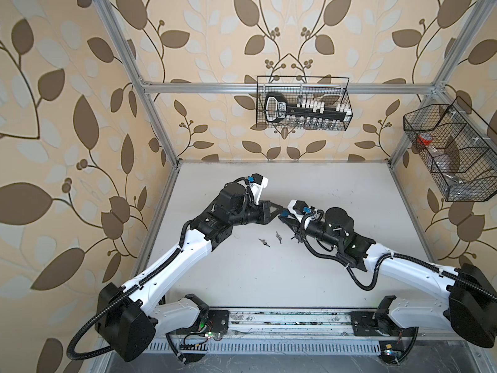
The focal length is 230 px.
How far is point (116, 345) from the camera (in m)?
0.409
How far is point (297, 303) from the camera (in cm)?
79.4
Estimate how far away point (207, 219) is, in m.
0.558
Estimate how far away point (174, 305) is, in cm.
58.5
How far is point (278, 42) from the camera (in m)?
0.823
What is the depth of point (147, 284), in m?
0.428
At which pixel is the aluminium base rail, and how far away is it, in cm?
(322, 331), 74.2 cm
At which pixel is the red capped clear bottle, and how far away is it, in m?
(425, 139), 0.894 m
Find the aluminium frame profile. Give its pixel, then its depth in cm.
(145, 89), 93.9 cm
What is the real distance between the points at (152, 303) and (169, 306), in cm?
16.2
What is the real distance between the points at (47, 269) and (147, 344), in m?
0.351
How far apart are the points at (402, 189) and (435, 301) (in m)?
0.750
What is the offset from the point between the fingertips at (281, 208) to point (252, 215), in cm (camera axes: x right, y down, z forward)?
-8.7, 1.0, -9.2
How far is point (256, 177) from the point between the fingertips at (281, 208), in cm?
13.8
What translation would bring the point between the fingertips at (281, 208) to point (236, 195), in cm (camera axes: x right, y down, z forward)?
-12.1, -4.8, -16.0
